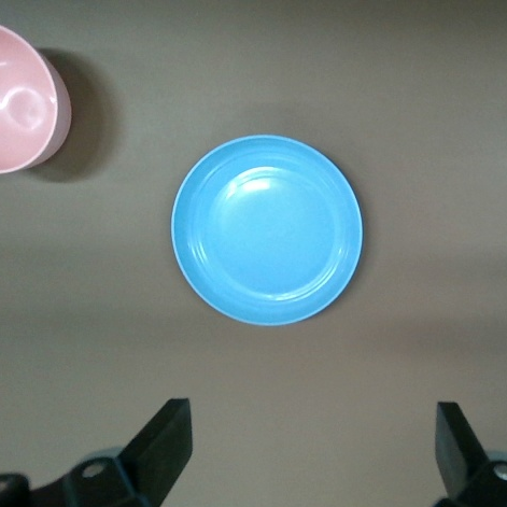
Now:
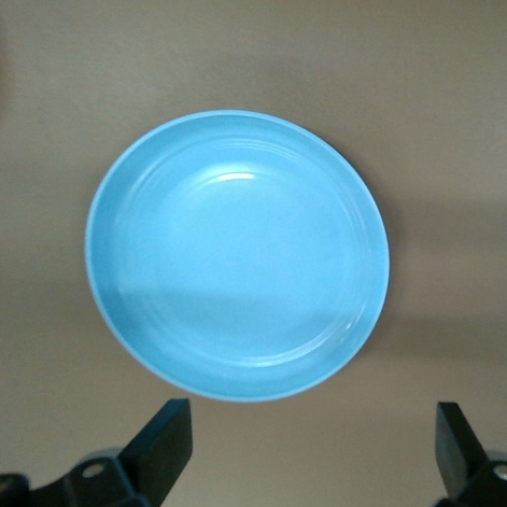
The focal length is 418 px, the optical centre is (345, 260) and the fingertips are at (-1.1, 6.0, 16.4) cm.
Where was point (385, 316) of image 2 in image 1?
[361, 266]
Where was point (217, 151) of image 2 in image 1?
[250, 161]
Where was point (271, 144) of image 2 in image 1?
[284, 155]
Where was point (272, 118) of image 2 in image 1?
[284, 138]
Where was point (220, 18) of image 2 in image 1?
[250, 82]
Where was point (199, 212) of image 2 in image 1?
[239, 202]
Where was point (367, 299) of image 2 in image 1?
[348, 252]
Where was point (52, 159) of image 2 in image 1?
[148, 174]
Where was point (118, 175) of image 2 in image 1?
[190, 181]
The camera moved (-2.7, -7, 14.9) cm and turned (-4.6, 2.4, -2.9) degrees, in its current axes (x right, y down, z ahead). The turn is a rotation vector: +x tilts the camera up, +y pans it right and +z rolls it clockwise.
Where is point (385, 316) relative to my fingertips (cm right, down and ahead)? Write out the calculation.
Match in image 1: (361, 266)
Lens distortion: small
With the camera's turn undone = (361, 266) rotated by (4.6, -2.4, 2.9) degrees = (344, 233)
Disparity in y = 233 - 316 = -83 px
Pixels from centre = 233 - 260 = -27 px
Depth = (focal length · move down - pixels from centre · move ahead) / disparity = (418 · (-7) - (-27) · 14.9) / (-83) = (-2926 - (-402.3)) / (-83) = -2523.7 / (-83) = 30.4 cm
Right of the camera = (x - centre x) · depth / focal length = (385 - 345) · 30.4 / 418 = 2.9 cm
Down from the camera = (y - centre y) · depth / focal length = (316 - 260) · 30.4 / 418 = 4.1 cm
From the fingertips = (right, down, depth) - fingertips = (2.9, 4.1, 30.4) - (-1.1, 6.0, 16.4) = (4.0, -1.9, 14.0) cm
Between the fingers? no
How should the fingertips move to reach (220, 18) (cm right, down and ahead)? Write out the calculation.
Match in image 1: (250, 82)
Lens distortion: small
With the camera's turn undone = (250, 82) rotated by (4.6, -2.4, 2.9) degrees = (238, 33)
Disparity in x = 238 - 220 = 18 px
Pixels from centre = 238 - 345 = -107 px
Depth = (focal length · move right - pixels from centre · move ahead) / disparity = (418 · (-2.7) - (-107) · 14.9) / 18 = (-1128.6 - (-1594.3)) / 18 = 465.7 / 18 = 25.9 cm
Right of the camera ≈ -7.8 cm
Down from the camera ≈ -15.2 cm
From the fingertips = (right, down, depth) - fingertips = (-7.8, -15.2, 25.9) - (-1.1, 6.0, 16.4) = (-6.7, -21.2, 9.5) cm
Between the fingers? no
